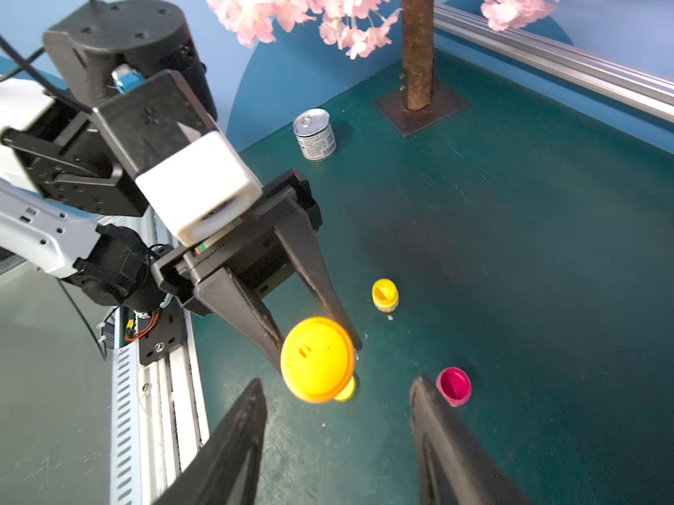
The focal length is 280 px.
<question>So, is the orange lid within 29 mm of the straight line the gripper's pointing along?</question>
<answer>yes</answer>
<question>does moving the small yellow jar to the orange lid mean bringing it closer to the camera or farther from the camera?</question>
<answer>closer</answer>
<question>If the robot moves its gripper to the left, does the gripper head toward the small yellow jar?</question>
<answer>no</answer>
